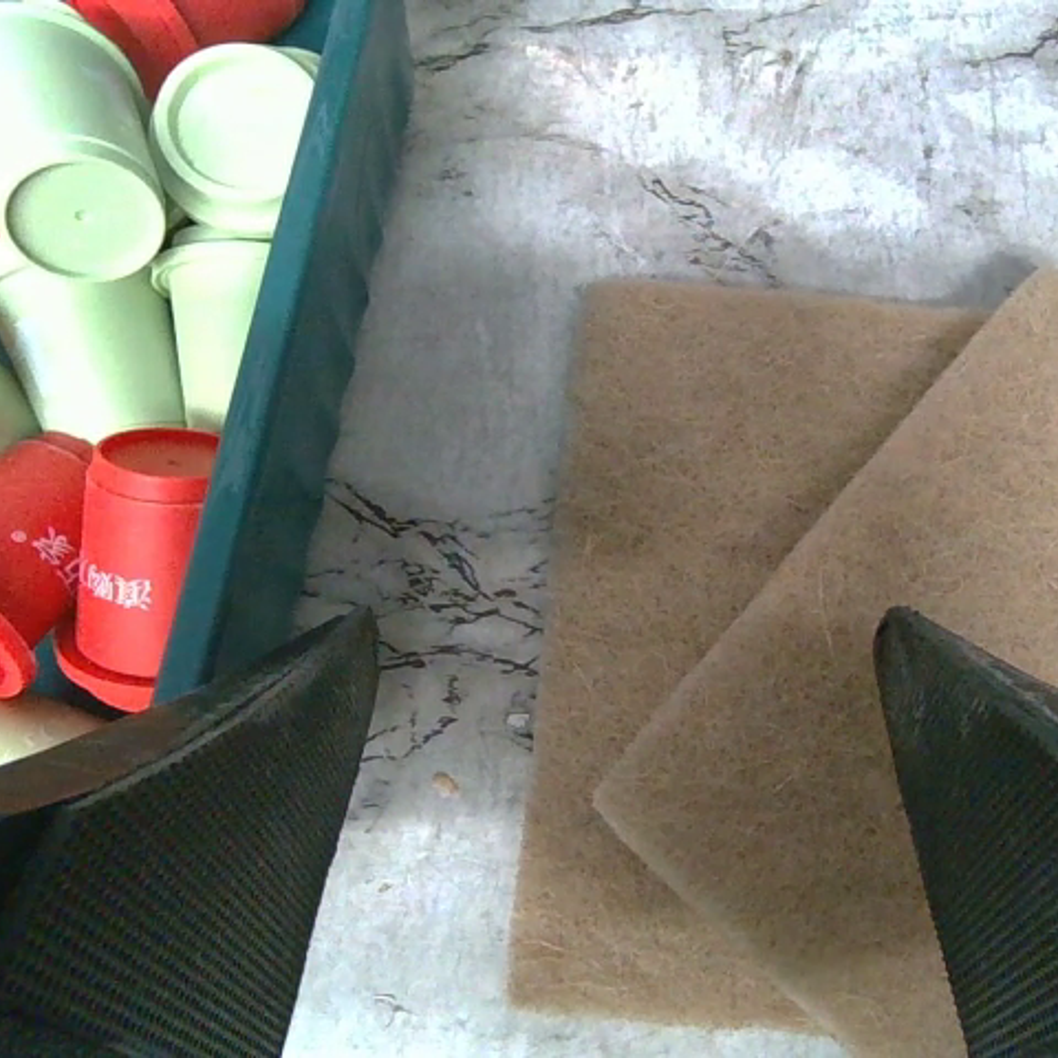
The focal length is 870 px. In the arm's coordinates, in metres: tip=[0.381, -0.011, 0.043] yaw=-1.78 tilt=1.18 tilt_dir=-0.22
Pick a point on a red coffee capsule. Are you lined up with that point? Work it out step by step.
Red coffee capsule: at (5, 527)
Where the gripper would land, going straight down: (608, 659)
Error right in the image ≈ -0.094 m
Error up in the image ≈ 0.014 m
Image right, in the arm's axes = (cos(yaw), sin(yaw)) = (cos(-1.78), sin(-1.78)) = (-0.208, -0.978)
Image up, in the arm's axes = (-sin(yaw), cos(yaw)) = (0.978, -0.208)
Move = error right × image right + error up × image up = -0.094 × (-0.208, -0.978) + 0.014 × (0.978, -0.208) = (0.033, 0.089) m
New position = tip + move = (0.381, -0.011) + (0.033, 0.089) = (0.414, 0.078) m
Length of the move = √(0.033² + 0.089²) = 0.095 m
Lined up (within 0.02 m)? 0.095 ≥ 0.02, so no
